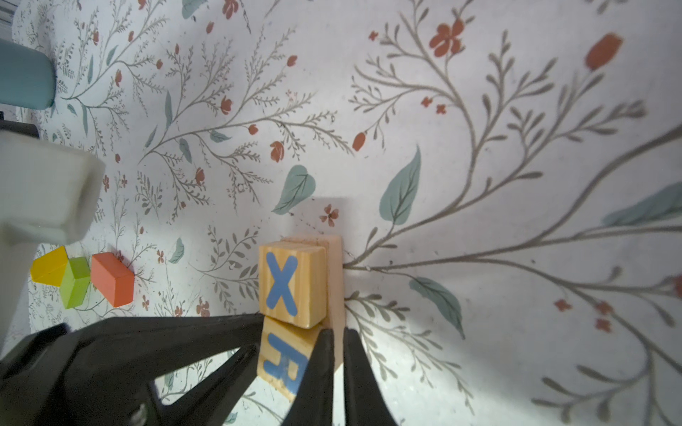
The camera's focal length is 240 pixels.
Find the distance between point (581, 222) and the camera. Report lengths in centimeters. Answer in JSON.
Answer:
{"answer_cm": 7.8}
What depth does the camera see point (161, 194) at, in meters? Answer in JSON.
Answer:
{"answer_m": 0.206}
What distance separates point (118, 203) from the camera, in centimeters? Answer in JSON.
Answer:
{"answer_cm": 25.0}
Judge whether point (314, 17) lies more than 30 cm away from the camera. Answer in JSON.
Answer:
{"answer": false}
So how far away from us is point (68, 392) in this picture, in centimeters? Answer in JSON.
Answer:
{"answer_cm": 7.2}
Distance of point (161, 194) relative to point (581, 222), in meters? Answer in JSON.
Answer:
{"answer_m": 0.265}
